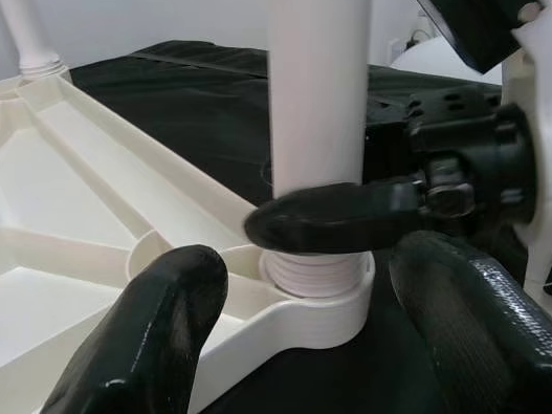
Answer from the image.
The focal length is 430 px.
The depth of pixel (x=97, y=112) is 15.5 inches.
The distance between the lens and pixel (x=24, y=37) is 19.3 inches.
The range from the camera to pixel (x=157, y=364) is 2.5 inches.
